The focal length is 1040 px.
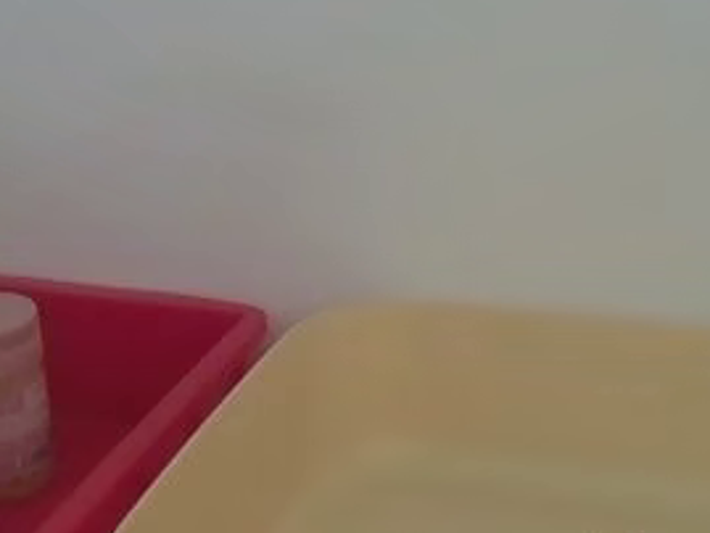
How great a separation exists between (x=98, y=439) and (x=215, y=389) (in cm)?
10.2

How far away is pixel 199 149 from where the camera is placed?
466 millimetres

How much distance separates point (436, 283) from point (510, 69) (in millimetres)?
97

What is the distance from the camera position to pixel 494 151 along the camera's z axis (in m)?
0.43

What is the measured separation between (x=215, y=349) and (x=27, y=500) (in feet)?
0.34

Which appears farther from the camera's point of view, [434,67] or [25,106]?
[25,106]

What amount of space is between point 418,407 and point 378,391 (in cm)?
1.9

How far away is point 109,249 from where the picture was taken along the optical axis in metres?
0.49

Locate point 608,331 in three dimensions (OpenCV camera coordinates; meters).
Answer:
(0.103, 0.027, 0.426)

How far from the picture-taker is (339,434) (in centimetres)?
45.2

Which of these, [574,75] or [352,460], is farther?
[352,460]

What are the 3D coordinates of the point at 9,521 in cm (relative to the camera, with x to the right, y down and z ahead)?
(-14.3, 10.6, 41.9)

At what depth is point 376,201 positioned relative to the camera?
0.45m

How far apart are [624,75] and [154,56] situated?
0.20m

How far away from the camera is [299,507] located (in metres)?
0.42

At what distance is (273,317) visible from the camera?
0.48m

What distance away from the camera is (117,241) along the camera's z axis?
0.49m

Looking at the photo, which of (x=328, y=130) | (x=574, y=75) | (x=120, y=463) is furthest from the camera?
(x=328, y=130)

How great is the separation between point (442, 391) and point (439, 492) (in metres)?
0.04

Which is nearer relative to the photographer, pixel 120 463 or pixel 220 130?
pixel 120 463

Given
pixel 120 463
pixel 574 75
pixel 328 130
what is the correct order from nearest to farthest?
pixel 120 463, pixel 574 75, pixel 328 130

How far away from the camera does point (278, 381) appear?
0.40 metres

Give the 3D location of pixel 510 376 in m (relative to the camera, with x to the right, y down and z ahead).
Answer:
(0.067, 0.048, 0.446)
